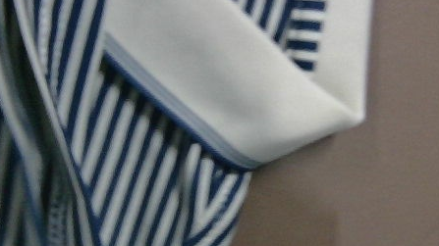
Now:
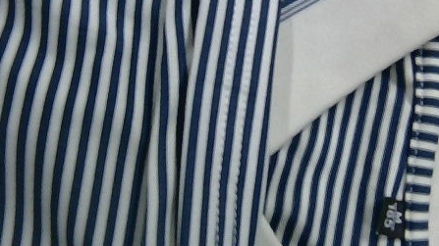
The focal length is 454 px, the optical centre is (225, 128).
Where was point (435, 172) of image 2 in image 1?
out of view
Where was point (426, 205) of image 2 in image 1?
out of view
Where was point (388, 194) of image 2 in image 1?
out of view
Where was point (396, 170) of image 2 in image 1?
out of view
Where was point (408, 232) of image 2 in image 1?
out of view
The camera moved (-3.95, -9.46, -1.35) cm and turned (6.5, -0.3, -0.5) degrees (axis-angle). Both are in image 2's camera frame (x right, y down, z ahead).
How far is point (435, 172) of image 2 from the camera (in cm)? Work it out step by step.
Match in image 1: out of view, so can't triangulate
Depth by eye: about 17.6 cm
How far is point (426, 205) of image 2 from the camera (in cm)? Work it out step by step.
Match in image 1: out of view, so can't triangulate
Depth by eye: about 17.5 cm
